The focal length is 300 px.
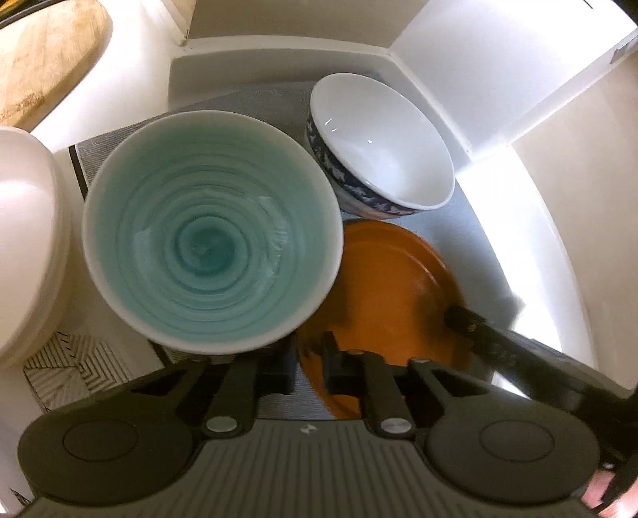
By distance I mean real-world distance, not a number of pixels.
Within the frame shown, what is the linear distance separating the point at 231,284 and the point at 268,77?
0.594 ft

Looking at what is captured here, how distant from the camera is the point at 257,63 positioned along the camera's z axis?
0.19 metres

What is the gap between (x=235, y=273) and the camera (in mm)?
156

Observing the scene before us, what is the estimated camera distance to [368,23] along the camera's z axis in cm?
19.6

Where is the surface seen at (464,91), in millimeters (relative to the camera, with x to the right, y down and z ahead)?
(147, -169, 221)

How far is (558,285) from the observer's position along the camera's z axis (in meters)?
0.32

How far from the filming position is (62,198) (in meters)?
0.09

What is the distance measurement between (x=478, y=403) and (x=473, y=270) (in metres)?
0.23

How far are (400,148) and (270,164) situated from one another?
11.7cm

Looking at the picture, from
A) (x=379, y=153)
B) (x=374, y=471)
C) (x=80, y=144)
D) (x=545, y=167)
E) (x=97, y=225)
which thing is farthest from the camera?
(x=545, y=167)

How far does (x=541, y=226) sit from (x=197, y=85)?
42.8 centimetres

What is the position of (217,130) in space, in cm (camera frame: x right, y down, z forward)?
(-4.8, -7.1, 13.6)

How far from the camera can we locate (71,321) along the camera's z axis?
114 millimetres

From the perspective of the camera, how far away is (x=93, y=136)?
0.496 feet

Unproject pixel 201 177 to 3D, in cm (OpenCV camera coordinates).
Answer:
(-5.8, -4.8, 14.3)

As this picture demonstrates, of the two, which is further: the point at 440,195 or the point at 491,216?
the point at 491,216

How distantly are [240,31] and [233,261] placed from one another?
0.533ft

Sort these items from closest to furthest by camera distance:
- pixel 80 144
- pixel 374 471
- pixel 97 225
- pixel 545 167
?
pixel 374 471
pixel 97 225
pixel 80 144
pixel 545 167

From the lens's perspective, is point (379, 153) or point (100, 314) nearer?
point (100, 314)

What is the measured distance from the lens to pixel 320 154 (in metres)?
0.17

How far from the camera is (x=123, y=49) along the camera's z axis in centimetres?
17.5

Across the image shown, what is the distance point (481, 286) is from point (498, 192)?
17.4 centimetres

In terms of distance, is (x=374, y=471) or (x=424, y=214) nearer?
(x=374, y=471)
